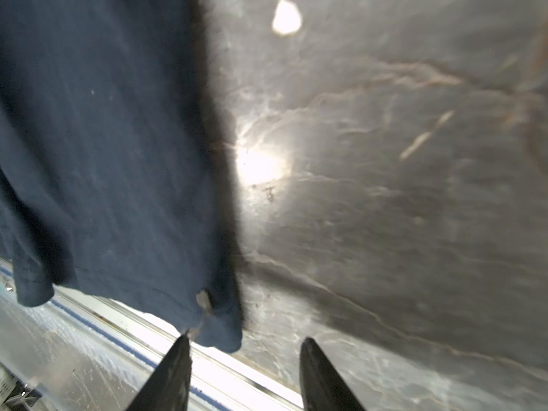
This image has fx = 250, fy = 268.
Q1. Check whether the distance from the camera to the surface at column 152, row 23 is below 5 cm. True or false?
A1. false

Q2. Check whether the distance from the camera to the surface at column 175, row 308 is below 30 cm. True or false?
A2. true

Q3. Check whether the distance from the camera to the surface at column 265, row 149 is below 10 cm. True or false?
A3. true

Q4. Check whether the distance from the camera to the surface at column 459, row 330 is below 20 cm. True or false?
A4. true

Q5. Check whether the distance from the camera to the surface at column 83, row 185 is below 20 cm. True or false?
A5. true

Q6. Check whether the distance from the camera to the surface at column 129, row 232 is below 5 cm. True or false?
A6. false

